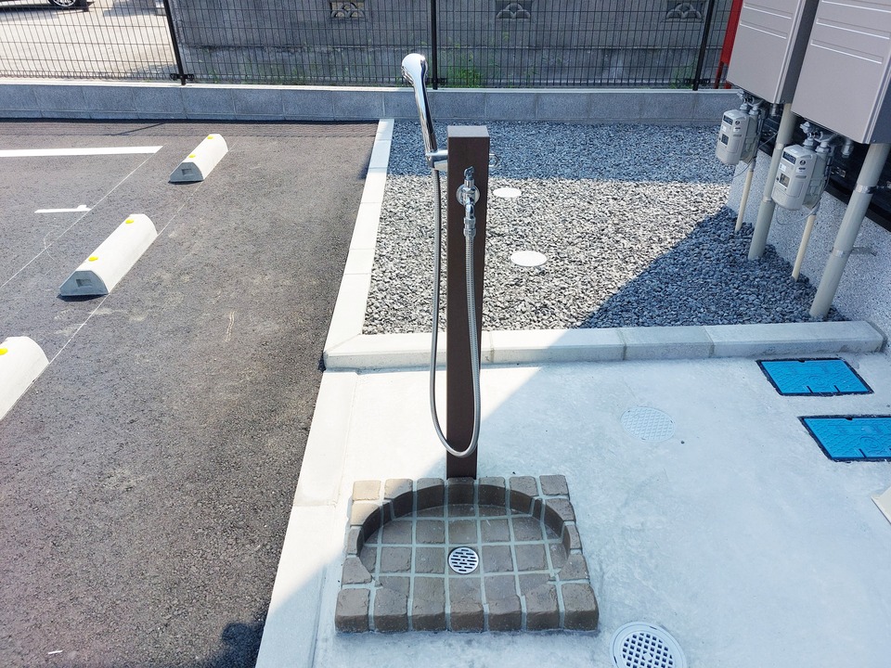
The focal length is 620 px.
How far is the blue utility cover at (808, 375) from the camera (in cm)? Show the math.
Edge pixels: (757, 361), (872, 392)
Actual span ≈ 40.7 cm
Span in pixels = √((872 − 757)² + (392 − 361)²) = 119 px
Distance = focal length × actual span / span in pixels = 620 × 40.7 / 119 = 212.1 cm
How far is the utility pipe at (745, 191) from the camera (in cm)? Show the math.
Edge pixels: (753, 158), (737, 232)
Actual span ≈ 36.5 cm
Span in pixels = √((753 − 737)² + (232 − 158)²) = 76 px
Distance = focal length × actual span / span in pixels = 620 × 36.5 / 76 = 297.8 cm
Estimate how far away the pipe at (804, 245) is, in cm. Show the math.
Edge pixels: (813, 210), (793, 279)
Actual span ≈ 29.7 cm
Span in pixels = √((813 − 793)² + (279 − 210)²) = 72 px
Distance = focal length × actual span / span in pixels = 620 × 29.7 / 72 = 255.8 cm
